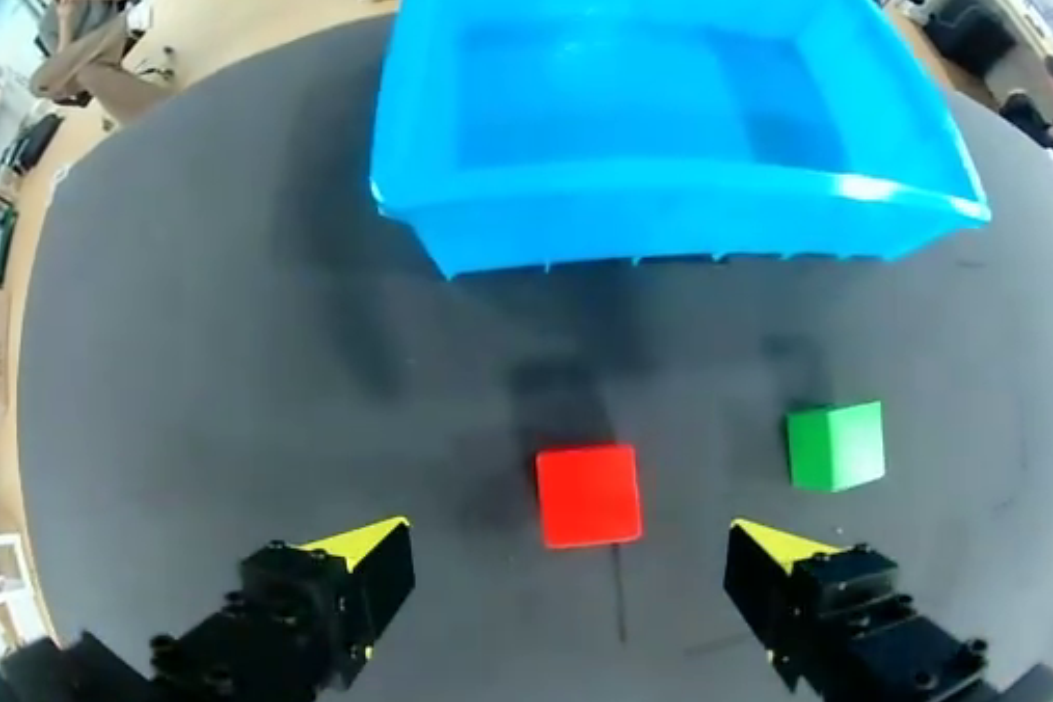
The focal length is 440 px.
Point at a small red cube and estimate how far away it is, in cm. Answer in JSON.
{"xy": [586, 482], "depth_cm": 12.5}
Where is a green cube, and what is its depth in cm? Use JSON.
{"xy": [835, 445], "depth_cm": 13.2}
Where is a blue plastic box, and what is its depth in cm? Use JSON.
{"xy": [634, 88], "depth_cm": 17.6}
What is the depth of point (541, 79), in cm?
17.2
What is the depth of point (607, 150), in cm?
17.0
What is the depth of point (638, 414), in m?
0.16
